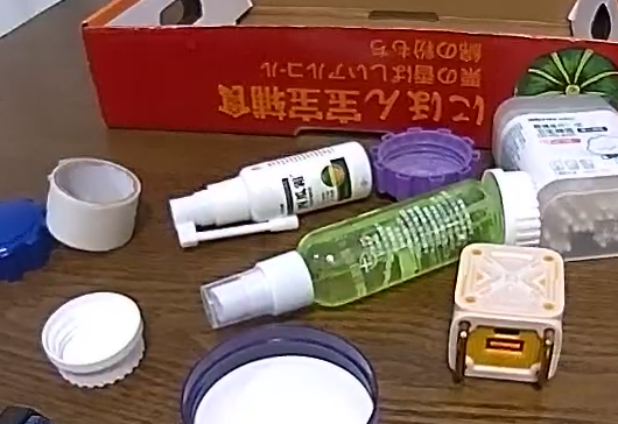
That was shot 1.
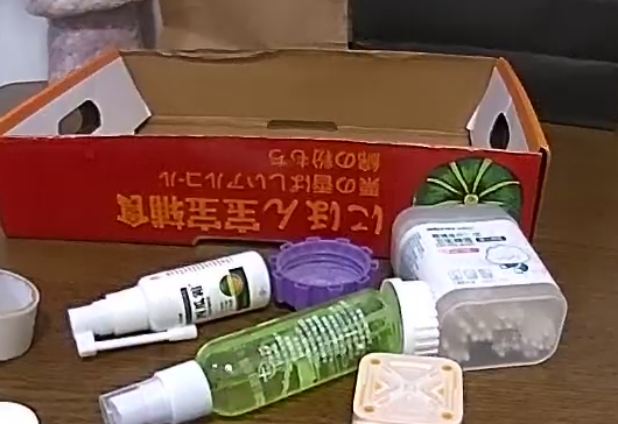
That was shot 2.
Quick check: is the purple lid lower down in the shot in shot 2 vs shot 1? Yes.
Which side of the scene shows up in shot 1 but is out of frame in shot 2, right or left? Left.
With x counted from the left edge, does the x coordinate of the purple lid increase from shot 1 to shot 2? No.
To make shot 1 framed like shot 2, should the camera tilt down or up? Up.
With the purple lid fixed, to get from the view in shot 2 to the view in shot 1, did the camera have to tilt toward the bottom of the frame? Yes.
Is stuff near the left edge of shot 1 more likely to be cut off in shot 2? Yes.
